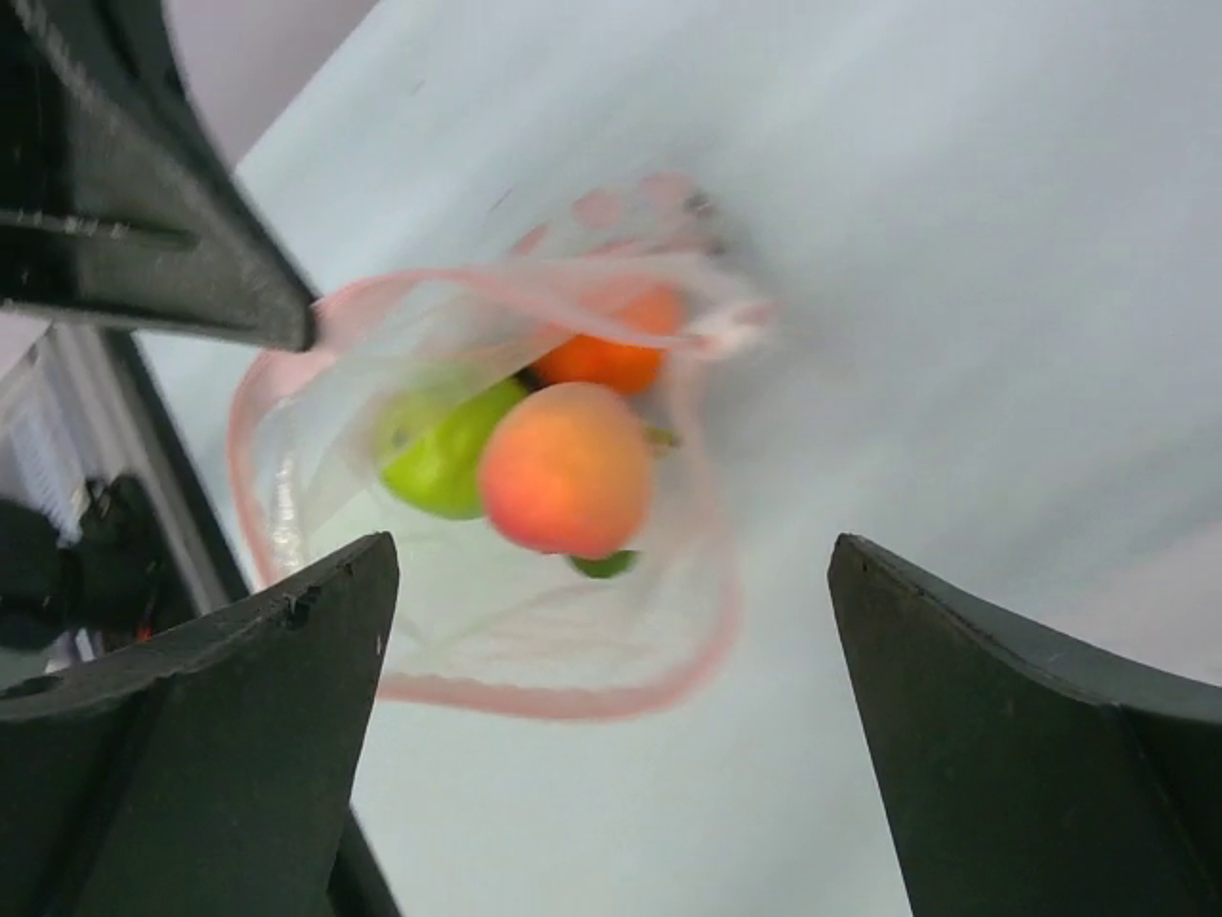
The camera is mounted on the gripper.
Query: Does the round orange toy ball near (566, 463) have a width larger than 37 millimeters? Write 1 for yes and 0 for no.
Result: 1
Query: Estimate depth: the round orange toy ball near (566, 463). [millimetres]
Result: 292
